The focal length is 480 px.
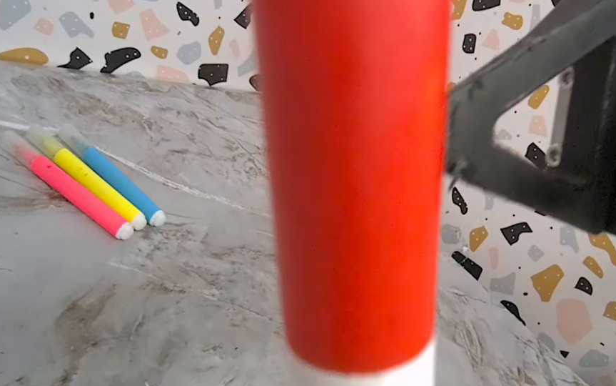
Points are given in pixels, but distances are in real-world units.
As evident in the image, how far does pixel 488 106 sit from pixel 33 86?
0.556 meters

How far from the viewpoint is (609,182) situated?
13.8 centimetres

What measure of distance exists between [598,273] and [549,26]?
64.1 cm

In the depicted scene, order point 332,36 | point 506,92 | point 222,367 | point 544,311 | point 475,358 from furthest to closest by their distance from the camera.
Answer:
point 544,311 > point 475,358 > point 222,367 > point 506,92 > point 332,36

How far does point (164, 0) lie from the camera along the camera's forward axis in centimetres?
69.5

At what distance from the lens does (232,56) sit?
0.819 meters

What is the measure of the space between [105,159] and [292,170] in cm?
47.8

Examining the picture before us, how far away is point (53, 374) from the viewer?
1.017ft

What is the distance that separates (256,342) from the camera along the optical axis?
0.398 metres

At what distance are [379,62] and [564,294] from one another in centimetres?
73.9

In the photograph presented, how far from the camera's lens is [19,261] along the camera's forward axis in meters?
0.370

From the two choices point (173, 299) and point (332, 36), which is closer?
point (332, 36)

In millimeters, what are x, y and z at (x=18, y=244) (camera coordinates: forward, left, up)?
(382, 205, -38)

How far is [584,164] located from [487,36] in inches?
25.73

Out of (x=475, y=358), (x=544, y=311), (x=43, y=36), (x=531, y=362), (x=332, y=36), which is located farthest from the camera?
(x=544, y=311)

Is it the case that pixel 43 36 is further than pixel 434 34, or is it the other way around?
pixel 43 36

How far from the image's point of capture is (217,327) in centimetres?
39.4

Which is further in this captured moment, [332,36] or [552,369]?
[552,369]

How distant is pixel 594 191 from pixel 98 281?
0.351 m

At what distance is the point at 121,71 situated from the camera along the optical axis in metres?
0.711

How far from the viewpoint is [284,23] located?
39 millimetres

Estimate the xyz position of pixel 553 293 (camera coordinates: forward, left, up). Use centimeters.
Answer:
(66.6, -37.0, -14.0)

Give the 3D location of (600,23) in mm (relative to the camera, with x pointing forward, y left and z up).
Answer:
(117, -74, 39)
